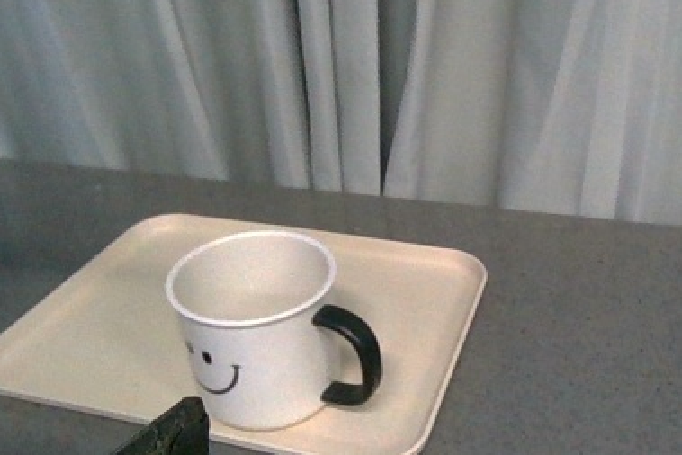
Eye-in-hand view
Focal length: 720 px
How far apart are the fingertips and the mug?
Roughly 39.2cm.

